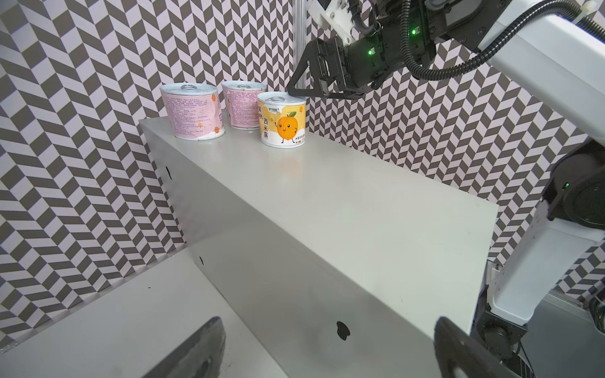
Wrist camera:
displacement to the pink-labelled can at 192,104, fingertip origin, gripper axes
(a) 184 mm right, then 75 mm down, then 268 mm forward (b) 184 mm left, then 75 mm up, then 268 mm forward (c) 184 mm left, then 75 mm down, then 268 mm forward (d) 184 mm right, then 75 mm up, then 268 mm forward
b
